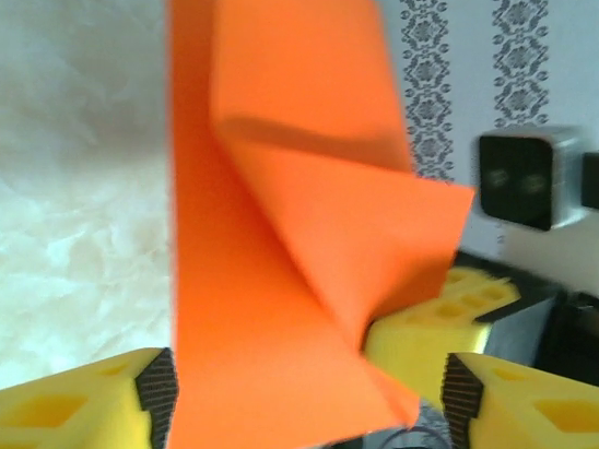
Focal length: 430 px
Question: Looking at this photo, what's the depth of the spot at pixel <93, 109>? Answer in a sentence.
Answer: In camera coordinates, the spot at pixel <93, 109> has a depth of 23.6 centimetres.

Question: What depth would a depth sensor at the camera report for the spot at pixel <408, 95>? Answer in a sentence.
Answer: The spot at pixel <408, 95> has a depth from the camera of 67.5 centimetres.

Question: Of the spot at pixel <165, 193> and the spot at pixel <344, 414>, is the latter farther from the camera? Answer yes or no.
Answer: no

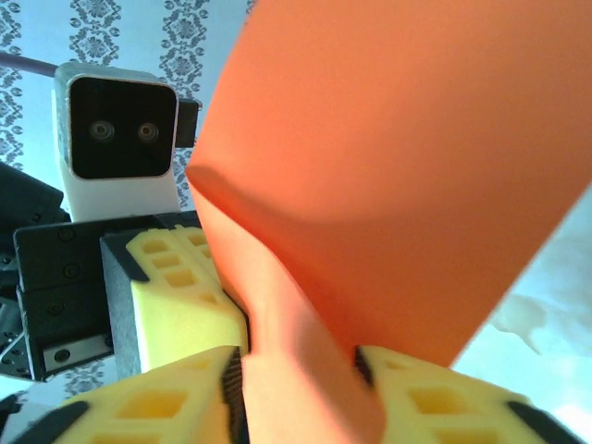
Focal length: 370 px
Question: Looking at this photo, what's the depth of the spot at pixel <402, 137>? Answer in a sentence.
Answer: In camera coordinates, the spot at pixel <402, 137> has a depth of 9.5 centimetres.

Question: What depth would a depth sensor at the camera report for the spot at pixel <571, 229>? Answer in a sentence.
Answer: The spot at pixel <571, 229> has a depth from the camera of 18.5 centimetres.

Question: Of the spot at pixel <136, 41> and the spot at pixel <214, 163>, is the latter farther from the camera? Answer yes or no.
Answer: no

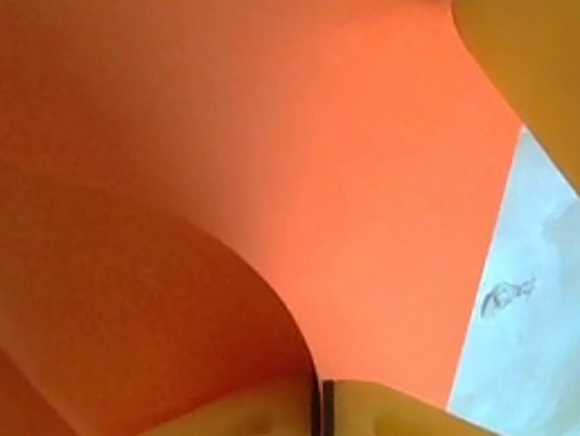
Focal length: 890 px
Question: Looking at this photo, what's the depth of the spot at pixel <71, 136>? Answer in a sentence.
Answer: In camera coordinates, the spot at pixel <71, 136> has a depth of 7.7 centimetres.

Question: What depth would a depth sensor at the camera report for the spot at pixel <143, 21>? Answer in a sentence.
Answer: The spot at pixel <143, 21> has a depth from the camera of 7.5 centimetres.

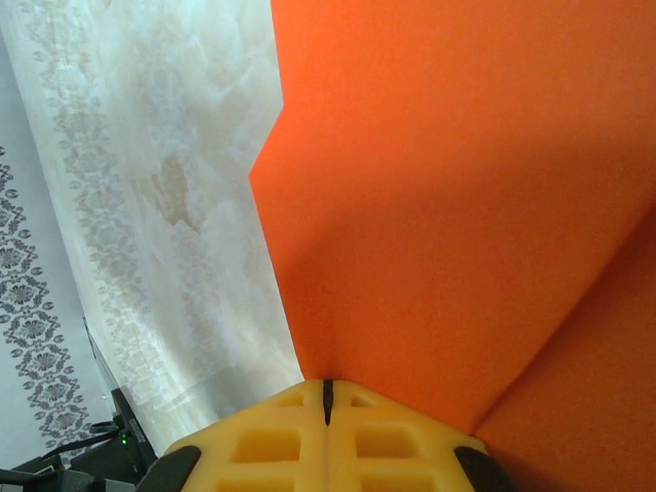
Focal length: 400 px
Question: Looking at this photo, what's the depth of the spot at pixel <363, 292>? Answer in a sentence.
Answer: In camera coordinates, the spot at pixel <363, 292> has a depth of 8.1 centimetres.

Question: What depth would a depth sensor at the camera report for the spot at pixel <235, 227>? Answer in a sentence.
Answer: The spot at pixel <235, 227> has a depth from the camera of 11.6 centimetres.

